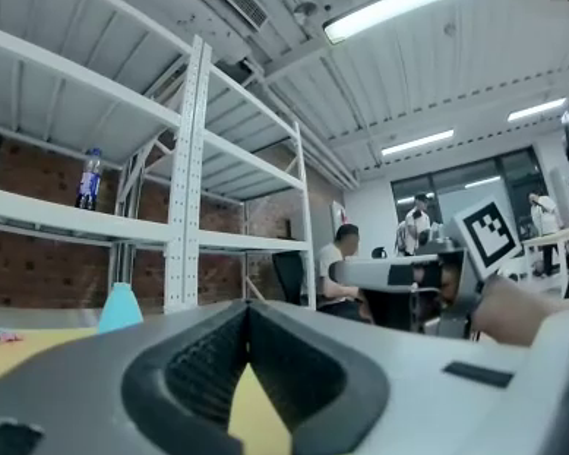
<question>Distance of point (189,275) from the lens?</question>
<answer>In camera coordinates, point (189,275) has a depth of 672 millimetres.</answer>
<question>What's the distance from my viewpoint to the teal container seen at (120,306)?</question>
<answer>The teal container seen at (120,306) appears at a camera distance of 265 millimetres.</answer>
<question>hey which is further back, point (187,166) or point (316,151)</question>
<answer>Comparing point (187,166) with point (316,151), the object at greater depth is point (316,151).</answer>
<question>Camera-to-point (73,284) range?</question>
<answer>The estimated depth of point (73,284) from the camera is 767 millimetres.</answer>
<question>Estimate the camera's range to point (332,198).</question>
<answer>Along the camera's viewing axis, point (332,198) is 4468 millimetres out.</answer>
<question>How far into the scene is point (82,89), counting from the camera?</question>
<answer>The scene depth at point (82,89) is 448 millimetres.</answer>
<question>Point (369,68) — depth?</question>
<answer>From the look of it, point (369,68) is 2040 millimetres from the camera.</answer>
